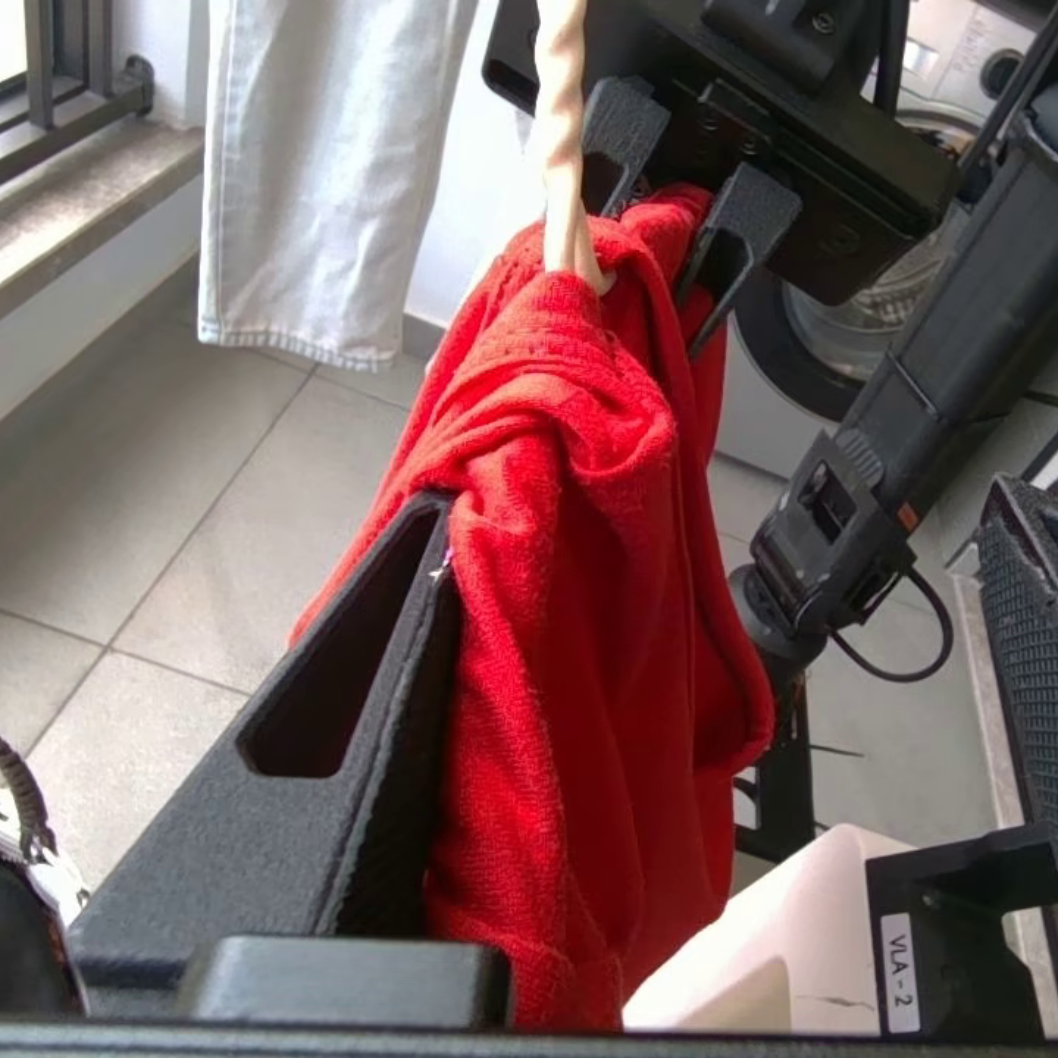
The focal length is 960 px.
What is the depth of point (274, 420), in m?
1.437
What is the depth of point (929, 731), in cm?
150.7
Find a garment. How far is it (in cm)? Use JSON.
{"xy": [331, 68], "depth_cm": 80.5}
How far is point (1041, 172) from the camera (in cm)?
39.5
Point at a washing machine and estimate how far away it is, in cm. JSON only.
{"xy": [807, 347], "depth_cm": 152.5}
